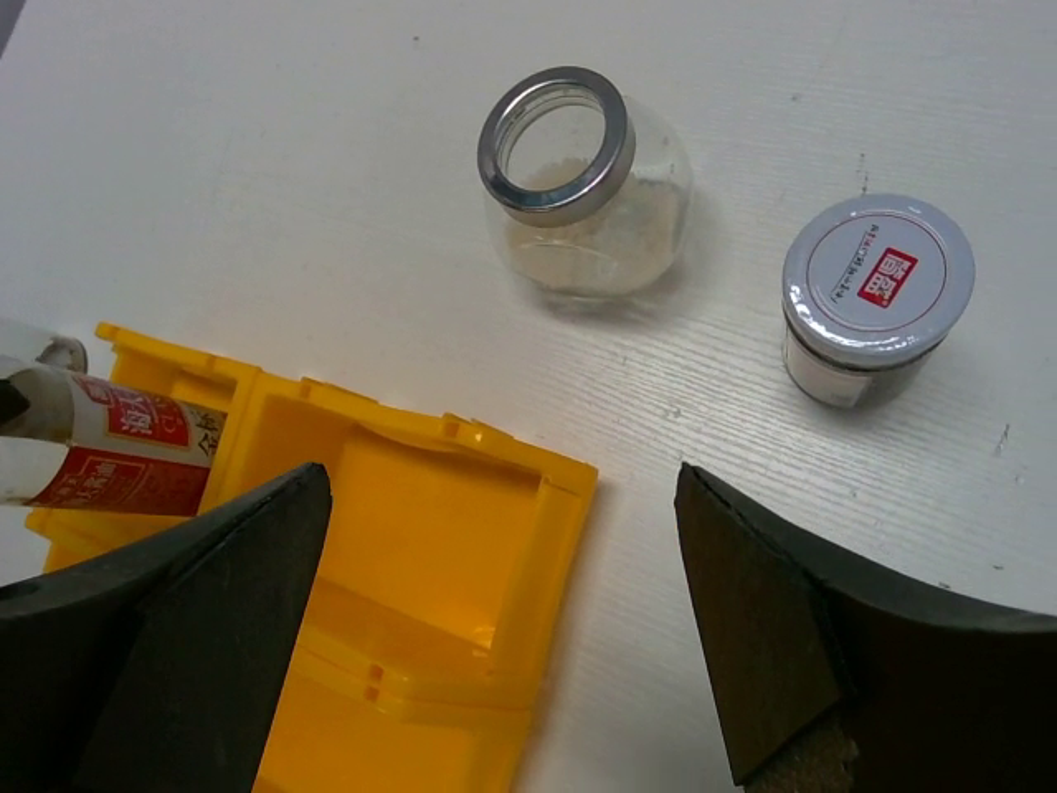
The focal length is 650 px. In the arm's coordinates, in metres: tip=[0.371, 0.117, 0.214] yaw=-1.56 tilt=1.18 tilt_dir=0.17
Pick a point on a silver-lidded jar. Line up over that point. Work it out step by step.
Silver-lidded jar: pixel (876, 281)
Where the gripper would land: (656, 533)
Gap right in the image ≈ 0.099 m
Gap up in the image ≈ 0.079 m
Image right, in the arm's axes = (cos(yaw), sin(yaw)) = (cos(-1.56), sin(-1.56)) = (0.011, -1.000)
Image up, in the arm's axes = (-sin(yaw), cos(yaw)) = (1.000, 0.011)
Move = gap right · image right + gap up · image up = 0.099 · (0.011, -1.000) + 0.079 · (1.000, 0.011) = (0.080, -0.098) m
New position = tip + move = (0.371, 0.117) + (0.080, -0.098) = (0.451, 0.019) m
Distance to move = √(0.080² + (-0.098)²) = 0.127 m
Lined up before the move (within 0.02 m)? 0.127 ≥ 0.02, so no
